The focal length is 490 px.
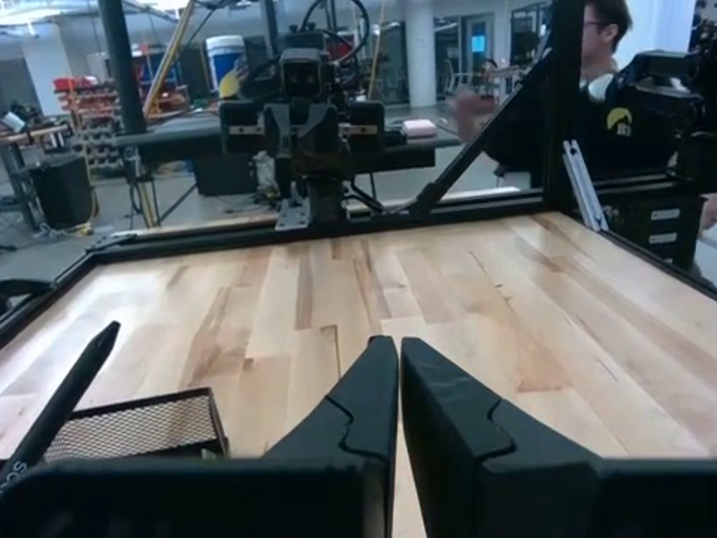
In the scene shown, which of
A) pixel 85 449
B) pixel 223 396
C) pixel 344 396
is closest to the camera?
pixel 344 396

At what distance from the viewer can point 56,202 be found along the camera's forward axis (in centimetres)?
316.7

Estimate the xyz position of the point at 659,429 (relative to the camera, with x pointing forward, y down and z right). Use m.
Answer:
(0.300, 0.100, 0.188)

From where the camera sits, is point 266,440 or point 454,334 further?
point 454,334

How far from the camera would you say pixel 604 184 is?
70.8 cm

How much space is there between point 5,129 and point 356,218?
12.063 ft

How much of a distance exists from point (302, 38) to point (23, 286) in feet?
1.42

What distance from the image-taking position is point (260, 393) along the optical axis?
373 mm

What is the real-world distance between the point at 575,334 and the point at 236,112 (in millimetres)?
424

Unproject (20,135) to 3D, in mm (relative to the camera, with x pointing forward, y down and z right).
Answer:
(3226, -903, -2286)

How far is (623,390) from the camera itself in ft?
1.10

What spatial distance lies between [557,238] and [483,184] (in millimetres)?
212

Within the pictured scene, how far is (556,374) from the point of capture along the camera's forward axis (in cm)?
36.0

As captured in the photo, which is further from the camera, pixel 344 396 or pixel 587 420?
pixel 587 420

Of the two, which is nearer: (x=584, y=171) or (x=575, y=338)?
(x=575, y=338)

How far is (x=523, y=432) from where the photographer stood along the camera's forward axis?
64mm

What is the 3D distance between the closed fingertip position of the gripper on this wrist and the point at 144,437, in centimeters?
24.6

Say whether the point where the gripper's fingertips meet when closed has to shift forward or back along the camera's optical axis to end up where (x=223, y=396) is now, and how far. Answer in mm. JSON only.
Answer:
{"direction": "forward", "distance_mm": 265}

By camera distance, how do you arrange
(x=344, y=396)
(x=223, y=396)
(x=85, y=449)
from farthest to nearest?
(x=223, y=396) → (x=85, y=449) → (x=344, y=396)

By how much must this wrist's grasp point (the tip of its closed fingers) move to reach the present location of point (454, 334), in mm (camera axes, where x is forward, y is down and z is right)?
(316, 37, 76)

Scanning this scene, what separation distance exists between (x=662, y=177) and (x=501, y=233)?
12.36 inches

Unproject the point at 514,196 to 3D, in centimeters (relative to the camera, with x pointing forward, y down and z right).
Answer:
(71.5, -10.6, 23.0)

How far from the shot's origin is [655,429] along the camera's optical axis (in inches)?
11.82

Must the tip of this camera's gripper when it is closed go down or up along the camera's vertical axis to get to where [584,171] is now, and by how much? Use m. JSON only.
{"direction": "up", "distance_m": 0.154}

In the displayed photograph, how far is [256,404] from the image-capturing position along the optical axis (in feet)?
1.19

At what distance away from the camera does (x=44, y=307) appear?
1.788ft
